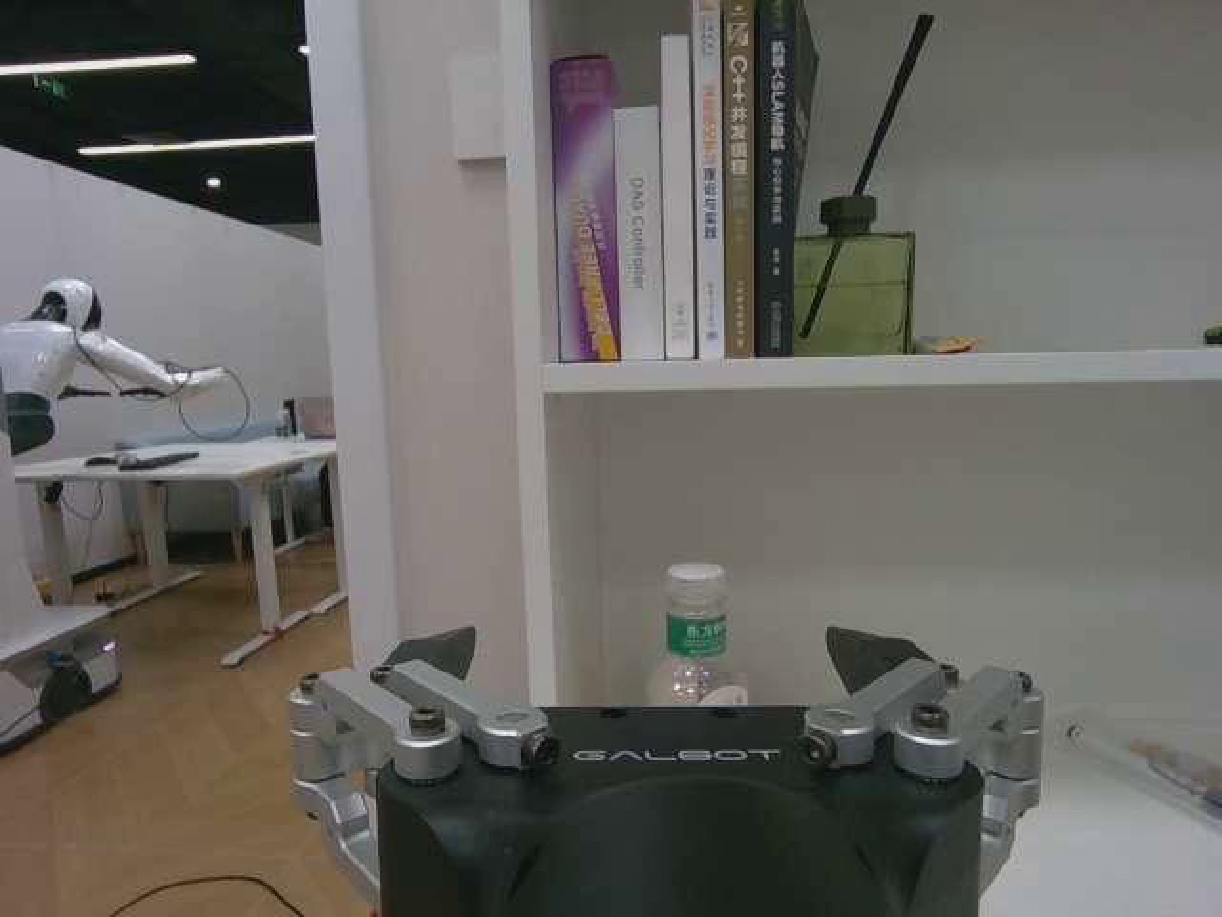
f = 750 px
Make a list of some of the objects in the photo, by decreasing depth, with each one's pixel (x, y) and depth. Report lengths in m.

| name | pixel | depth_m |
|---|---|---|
| white desk | [256, 467] | 2.996 |
| white humanoid robot | [54, 660] | 2.335 |
| clear plastic pen | [1186, 780] | 0.574 |
| green glass bottle | [865, 308] | 0.552 |
| white desk | [1095, 845] | 0.524 |
| clear plastic bottle | [695, 669] | 0.505 |
| white book | [707, 291] | 0.504 |
| brown book | [743, 304] | 0.502 |
| purple book | [583, 88] | 0.499 |
| white book | [636, 128] | 0.498 |
| white book | [676, 159] | 0.494 |
| black book | [787, 60] | 0.478 |

